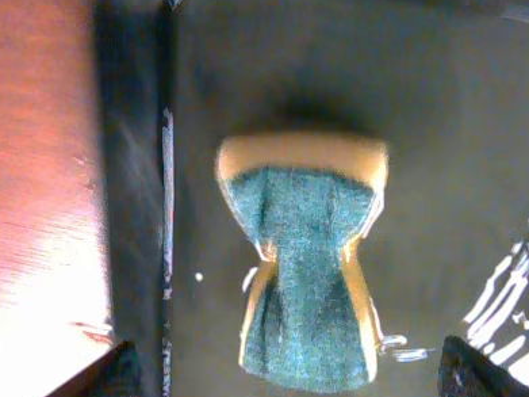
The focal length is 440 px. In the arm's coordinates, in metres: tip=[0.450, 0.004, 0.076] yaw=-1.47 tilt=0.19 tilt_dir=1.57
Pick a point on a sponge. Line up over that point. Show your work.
Sponge: at (302, 179)
Going straight down, the gripper lands at: (326, 232)
Gap right in the image ≈ -0.008 m
Gap up in the image ≈ 0.019 m
Image right, in the arm's axes = (cos(yaw), sin(yaw)) = (cos(-1.47), sin(-1.47)) = (0.101, -0.995)
Image up, in the arm's axes = (-sin(yaw), cos(yaw)) = (0.995, 0.101)
Move = gap right × image right + gap up × image up = -0.008 × (0.101, -0.995) + 0.019 × (0.995, 0.101) = (0.018, 0.010) m
New position = tip + move = (0.450, 0.004) + (0.018, 0.010) = (0.468, 0.014) m
Distance to move = √(0.018² + 0.010²) = 0.021 m
Lined up to begin with (within 0.02 m)? 0.021 ≥ 0.02, so no
